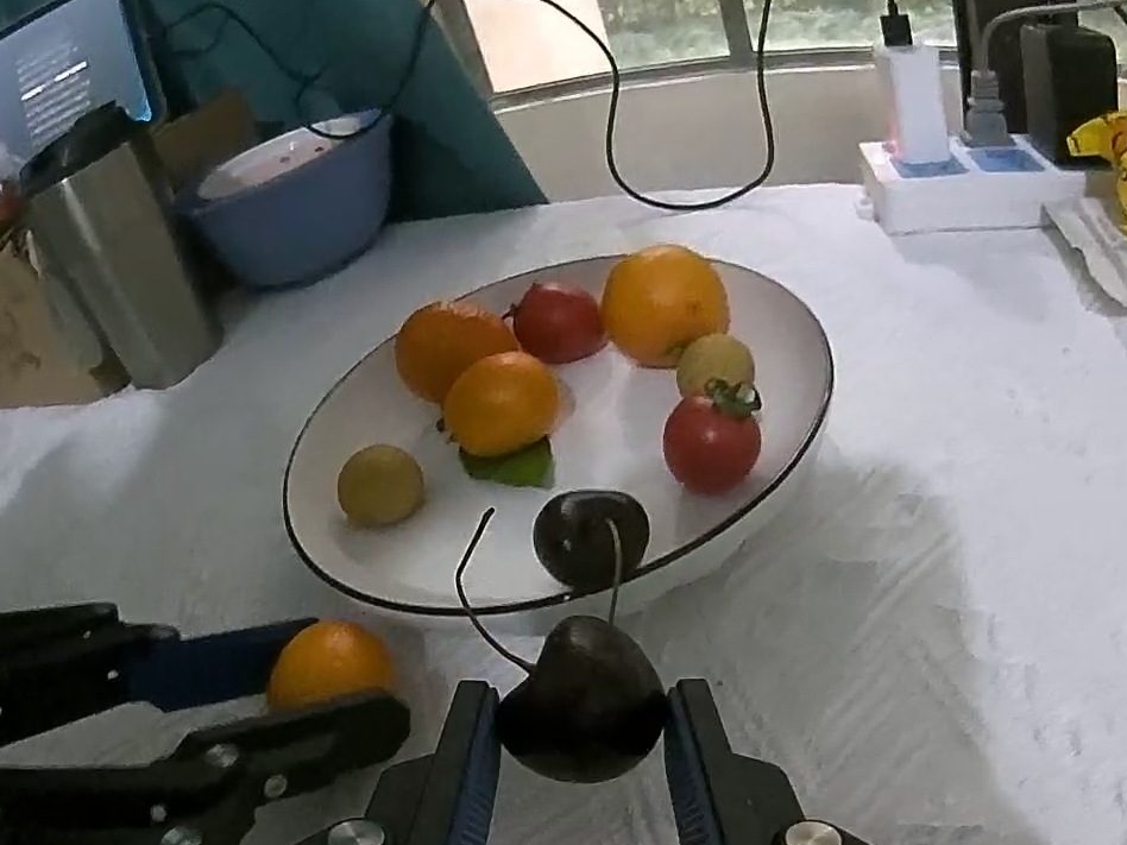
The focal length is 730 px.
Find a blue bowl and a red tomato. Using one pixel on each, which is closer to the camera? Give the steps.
Blue bowl: at (295, 206), depth ≈ 38.3 cm
Red tomato: at (560, 319), depth ≈ 26.4 cm
Comparison: 26.4 < 38.3
Closer: red tomato
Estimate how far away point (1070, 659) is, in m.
0.141
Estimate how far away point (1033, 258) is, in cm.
26.0
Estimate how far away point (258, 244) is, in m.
0.395
